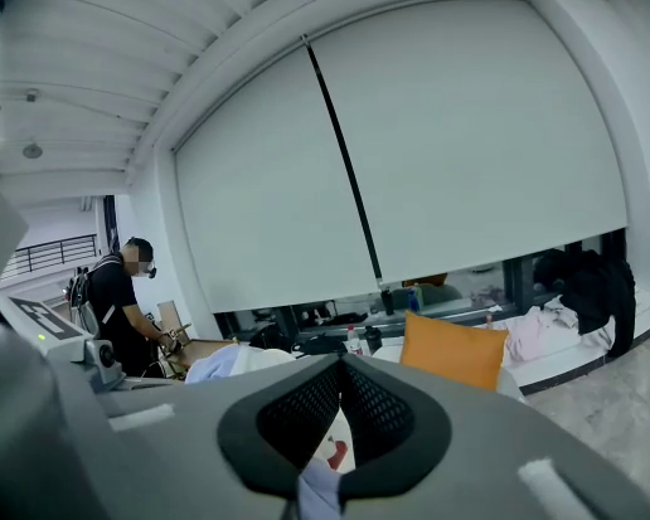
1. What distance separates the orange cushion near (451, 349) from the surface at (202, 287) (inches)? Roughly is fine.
It's about 81 inches.
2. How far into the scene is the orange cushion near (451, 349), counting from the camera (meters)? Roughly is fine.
It's roughly 0.52 meters from the lens.
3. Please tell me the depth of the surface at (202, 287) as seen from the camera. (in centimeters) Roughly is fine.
175 centimeters from the camera.
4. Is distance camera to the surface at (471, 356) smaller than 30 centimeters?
No
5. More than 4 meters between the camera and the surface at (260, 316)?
No
